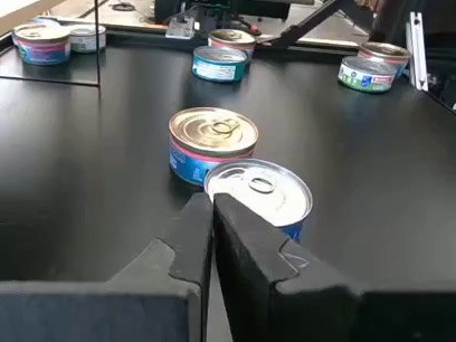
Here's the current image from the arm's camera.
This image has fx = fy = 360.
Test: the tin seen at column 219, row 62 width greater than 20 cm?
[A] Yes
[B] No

[B] No

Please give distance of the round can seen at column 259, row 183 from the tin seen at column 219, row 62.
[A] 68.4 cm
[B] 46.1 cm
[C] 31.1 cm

[C] 31.1 cm

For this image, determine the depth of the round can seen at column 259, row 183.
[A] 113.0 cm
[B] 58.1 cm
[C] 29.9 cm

[C] 29.9 cm

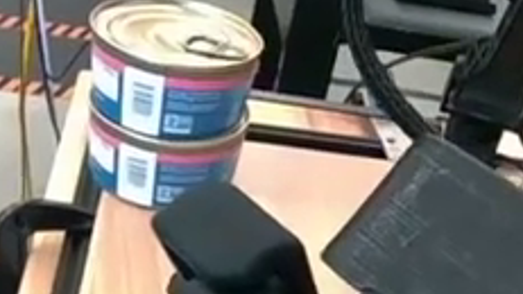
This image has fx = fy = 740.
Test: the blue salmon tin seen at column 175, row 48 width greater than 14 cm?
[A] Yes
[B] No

[B] No

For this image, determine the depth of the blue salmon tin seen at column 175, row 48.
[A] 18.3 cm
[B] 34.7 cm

[B] 34.7 cm

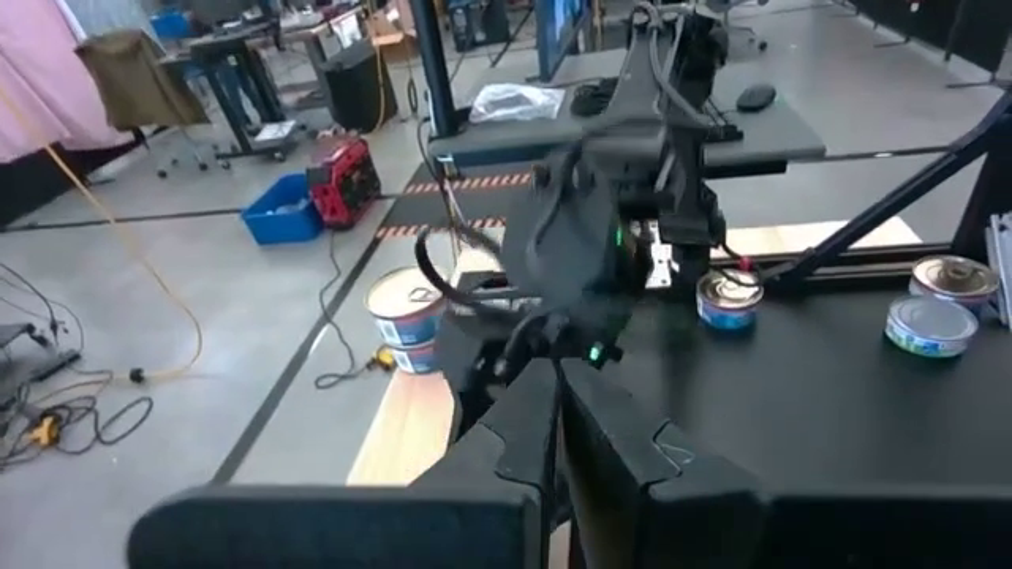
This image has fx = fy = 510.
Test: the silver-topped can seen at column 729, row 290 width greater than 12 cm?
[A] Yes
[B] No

[B] No

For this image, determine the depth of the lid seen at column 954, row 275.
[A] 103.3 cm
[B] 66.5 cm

[B] 66.5 cm

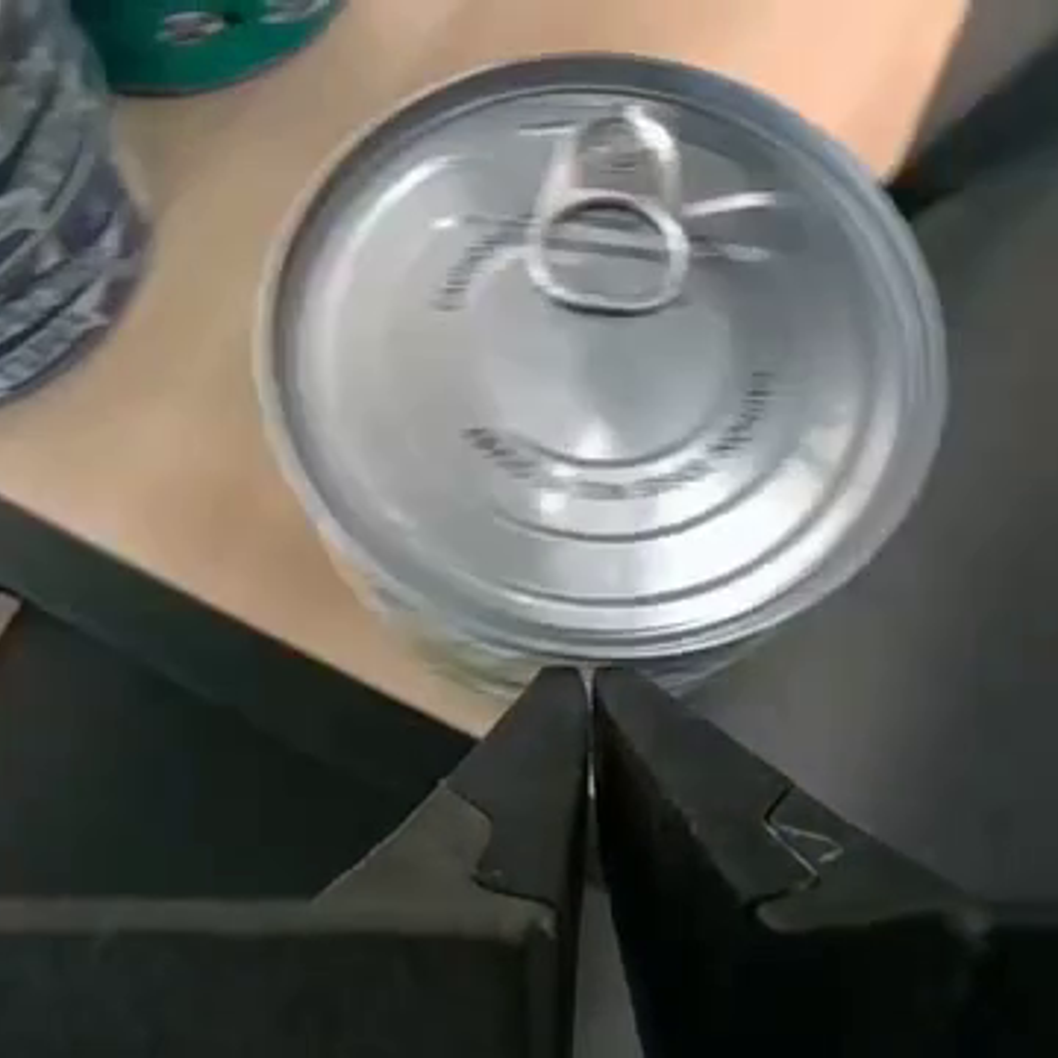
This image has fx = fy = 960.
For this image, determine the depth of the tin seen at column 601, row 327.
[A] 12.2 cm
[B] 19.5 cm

[A] 12.2 cm

